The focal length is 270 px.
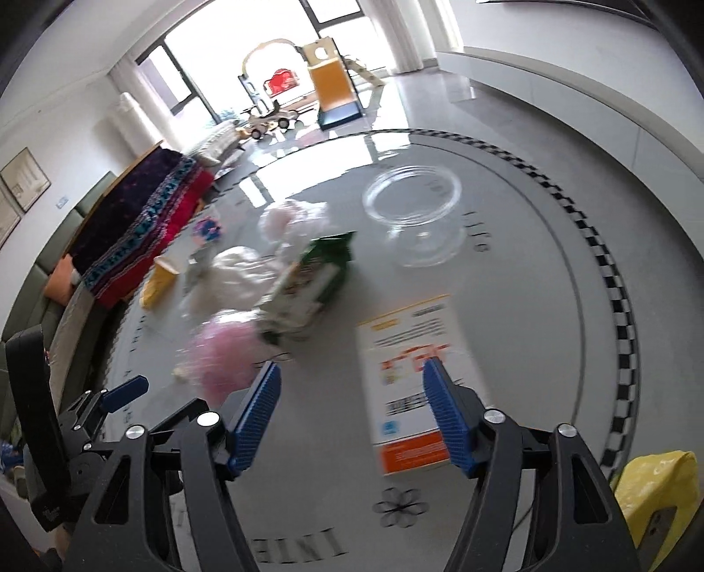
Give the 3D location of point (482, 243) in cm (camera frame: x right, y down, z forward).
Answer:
(11.5, -4.7, 21.7)

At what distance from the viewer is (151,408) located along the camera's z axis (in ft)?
0.82

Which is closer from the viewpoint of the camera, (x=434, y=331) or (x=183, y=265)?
(x=434, y=331)

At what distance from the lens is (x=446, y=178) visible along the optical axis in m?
0.28

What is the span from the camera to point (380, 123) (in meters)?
1.54

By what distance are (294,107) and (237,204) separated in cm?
271.1

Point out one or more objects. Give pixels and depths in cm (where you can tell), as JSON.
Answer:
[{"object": "yellow bag", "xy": [656, 489]}, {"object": "clear plastic tub", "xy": [418, 211]}, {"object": "green snack packet", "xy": [313, 277], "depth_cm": 20.3}]

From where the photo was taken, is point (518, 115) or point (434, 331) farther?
point (518, 115)

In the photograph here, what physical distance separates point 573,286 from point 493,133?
1.33 meters

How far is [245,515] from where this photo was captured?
0.15m

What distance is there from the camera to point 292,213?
0.929ft

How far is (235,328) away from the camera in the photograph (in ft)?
0.60

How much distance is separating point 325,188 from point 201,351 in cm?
28.1

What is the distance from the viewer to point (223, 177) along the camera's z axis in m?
2.11

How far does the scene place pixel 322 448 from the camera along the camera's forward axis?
0.555ft

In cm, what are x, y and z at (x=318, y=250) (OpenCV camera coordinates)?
(-2.6, -3.6, 20.7)

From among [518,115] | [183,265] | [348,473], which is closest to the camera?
[348,473]

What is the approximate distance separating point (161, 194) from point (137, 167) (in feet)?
0.81
